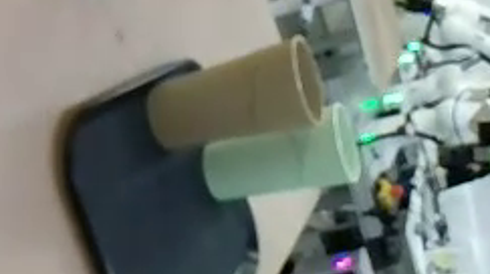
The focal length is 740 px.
<question>For my lab report, what is the width of the tall tan cup at (263, 91)?
a) 14.3 cm
b) 6.9 cm</question>
<answer>b</answer>
<question>Guess how far the tall tan cup at (263, 91) is from the lens.
a) 66.3 cm
b) 239.9 cm
c) 456.4 cm
d) 126.2 cm</question>
<answer>a</answer>
